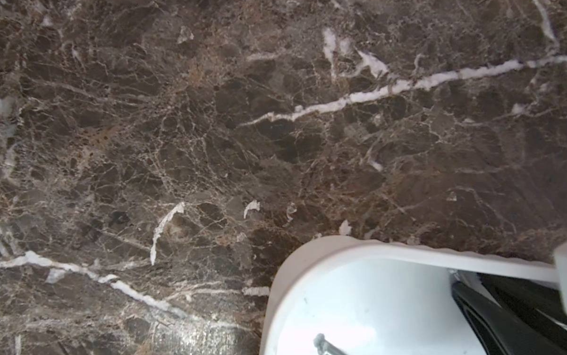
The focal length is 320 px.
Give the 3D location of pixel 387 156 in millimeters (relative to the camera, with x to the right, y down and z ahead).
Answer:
(63, -11, 210)

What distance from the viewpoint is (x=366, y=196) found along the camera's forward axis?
20.9 centimetres

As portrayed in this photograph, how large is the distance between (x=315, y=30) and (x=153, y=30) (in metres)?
0.093

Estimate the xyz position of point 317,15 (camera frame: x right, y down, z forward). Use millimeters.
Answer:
(18, -86, 197)

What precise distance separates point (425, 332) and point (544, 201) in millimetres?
110

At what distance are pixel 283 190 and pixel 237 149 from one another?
0.121 ft

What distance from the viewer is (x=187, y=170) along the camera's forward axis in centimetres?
18.7

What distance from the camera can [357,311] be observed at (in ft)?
0.686

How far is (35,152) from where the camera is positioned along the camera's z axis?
0.169 meters

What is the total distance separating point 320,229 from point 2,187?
0.634 ft

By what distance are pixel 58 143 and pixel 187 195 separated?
80mm

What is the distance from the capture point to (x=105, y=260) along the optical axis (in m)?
0.180

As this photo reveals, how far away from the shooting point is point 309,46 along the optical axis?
19.7 centimetres

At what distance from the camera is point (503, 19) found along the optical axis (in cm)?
21.8

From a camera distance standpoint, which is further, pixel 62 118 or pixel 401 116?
pixel 401 116

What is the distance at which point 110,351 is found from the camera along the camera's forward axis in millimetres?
183

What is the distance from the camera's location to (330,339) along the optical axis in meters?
0.208

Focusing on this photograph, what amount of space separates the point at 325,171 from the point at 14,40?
19.1 cm

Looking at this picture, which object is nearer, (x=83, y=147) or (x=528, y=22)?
(x=83, y=147)

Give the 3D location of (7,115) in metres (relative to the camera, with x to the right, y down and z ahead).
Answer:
(-0.158, -0.034, 0.166)

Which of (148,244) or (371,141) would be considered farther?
(371,141)
